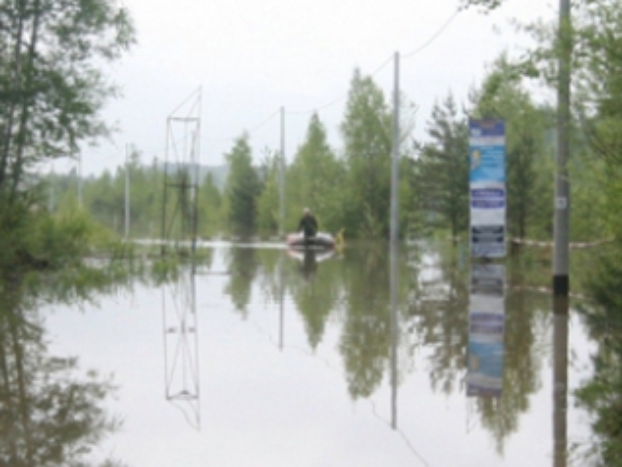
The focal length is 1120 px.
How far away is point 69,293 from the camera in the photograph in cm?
2055

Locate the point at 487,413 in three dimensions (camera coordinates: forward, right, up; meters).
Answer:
(9.21, 1.43, -1.46)

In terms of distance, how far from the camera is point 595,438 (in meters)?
7.98

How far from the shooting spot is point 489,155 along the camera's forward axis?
2639 cm

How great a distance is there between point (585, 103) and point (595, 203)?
3.75ft

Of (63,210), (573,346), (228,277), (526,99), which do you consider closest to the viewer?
(526,99)

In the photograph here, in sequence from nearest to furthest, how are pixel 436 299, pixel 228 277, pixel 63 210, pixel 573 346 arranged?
pixel 573 346
pixel 436 299
pixel 228 277
pixel 63 210

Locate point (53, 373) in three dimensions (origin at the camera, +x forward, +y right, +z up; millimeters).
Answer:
(10893, -2508, -1368)

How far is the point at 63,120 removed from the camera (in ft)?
74.8

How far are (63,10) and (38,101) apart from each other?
1919mm

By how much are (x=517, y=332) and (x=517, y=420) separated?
5968 millimetres

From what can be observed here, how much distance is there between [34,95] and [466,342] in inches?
457

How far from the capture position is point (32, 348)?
12737 millimetres

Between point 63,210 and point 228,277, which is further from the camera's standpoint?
point 63,210

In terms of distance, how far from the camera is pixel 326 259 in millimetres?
38862

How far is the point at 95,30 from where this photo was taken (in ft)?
76.5

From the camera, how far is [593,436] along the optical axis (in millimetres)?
8046

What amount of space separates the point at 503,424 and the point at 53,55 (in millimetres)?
16421

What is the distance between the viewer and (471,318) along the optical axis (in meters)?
16.7

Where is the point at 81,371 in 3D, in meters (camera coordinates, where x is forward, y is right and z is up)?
(11.10, -2.28, -1.37)

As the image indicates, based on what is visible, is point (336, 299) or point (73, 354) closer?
point (73, 354)

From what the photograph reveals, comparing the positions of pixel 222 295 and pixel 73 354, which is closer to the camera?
pixel 73 354

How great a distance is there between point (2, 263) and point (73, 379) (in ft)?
38.6
